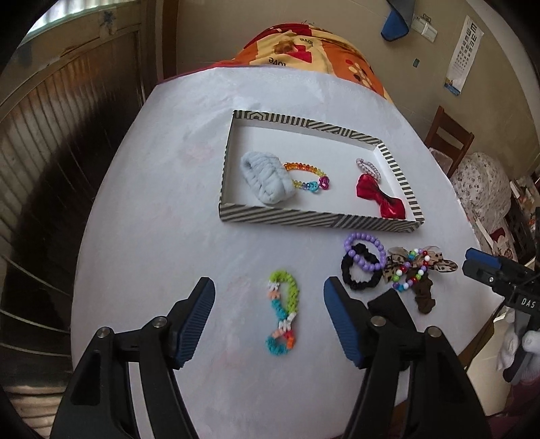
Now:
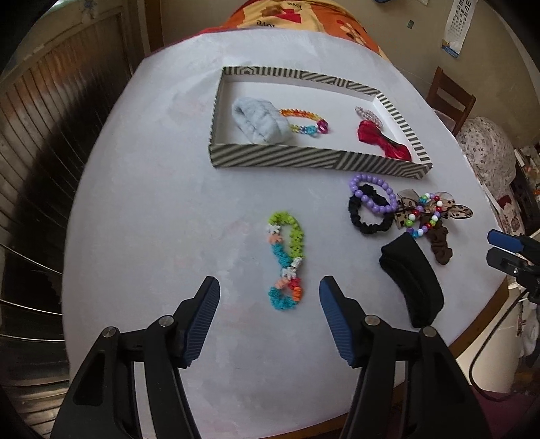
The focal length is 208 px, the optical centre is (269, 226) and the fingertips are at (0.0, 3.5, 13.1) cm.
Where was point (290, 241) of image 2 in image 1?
[287, 297]
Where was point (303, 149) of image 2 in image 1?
[305, 212]
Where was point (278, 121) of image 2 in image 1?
[284, 180]
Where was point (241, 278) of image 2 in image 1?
[242, 326]
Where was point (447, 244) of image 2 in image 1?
[430, 295]
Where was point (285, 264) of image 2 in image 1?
[281, 317]
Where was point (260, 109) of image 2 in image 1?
[267, 167]
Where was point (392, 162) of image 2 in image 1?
[386, 221]
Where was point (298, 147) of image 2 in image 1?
[301, 211]
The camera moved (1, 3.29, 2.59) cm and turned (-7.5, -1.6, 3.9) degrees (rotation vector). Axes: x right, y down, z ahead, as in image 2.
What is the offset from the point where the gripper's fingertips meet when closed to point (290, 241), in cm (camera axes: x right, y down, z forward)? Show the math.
Match in image 1: (287, 297)
Lens distortion: too large to triangulate
Depth by eye ≈ 20.3 cm
Right of the camera = (x − centre x) × depth / focal length = (290 − 269) × 20.3 / 208 = 2.0 cm
Down from the camera = (y − centre y) × depth / focal length = (241 − 226) × 20.3 / 208 = 1.5 cm
Offset = (right, down, depth) − fingertips = (2.0, 1.5, 20.3) − (0.0, 3.5, 13.1) = (2.0, -2.0, 7.2) cm
Would closing now pinch that exact spot? no
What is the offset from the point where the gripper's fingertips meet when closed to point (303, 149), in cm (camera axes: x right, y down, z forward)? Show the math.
Match in image 1: (305, 212)
Lens distortion: too large to triangulate
Depth by eye ≈ 21.2 cm
Right of the camera ≈ 3.6 cm
Down from the camera ≈ -8.4 cm
Offset = (right, down, depth) − fingertips = (3.6, -8.4, 21.2) − (0.0, 3.5, 13.1) = (3.6, -11.9, 8.1) cm
Would closing now pinch that exact spot? no
